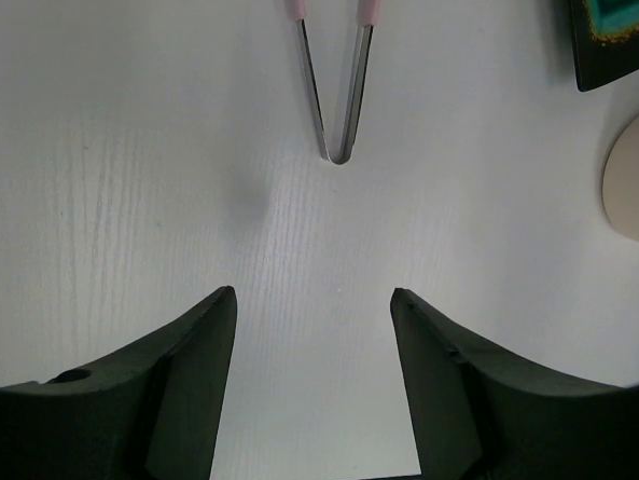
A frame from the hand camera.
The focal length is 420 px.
the surface at 467,339 z-depth - 9.7 cm
depth of the surface at 448,415 - 9.0 cm
distance between the surface at 396,433 and the surface at 273,398 - 11.1 cm
the surface at 396,433 depth beyond the surface at 235,94 - 9.1 cm
